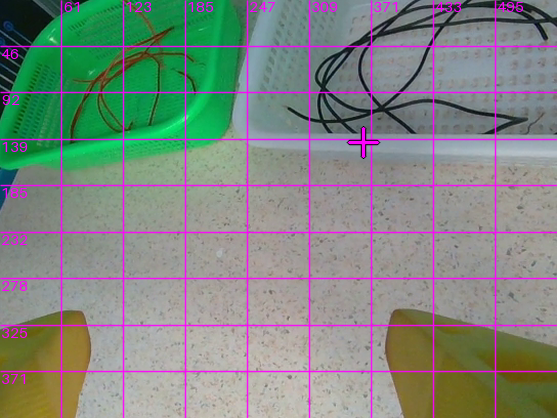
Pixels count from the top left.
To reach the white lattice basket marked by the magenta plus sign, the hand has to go right.
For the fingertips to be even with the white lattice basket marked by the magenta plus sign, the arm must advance 190 mm.
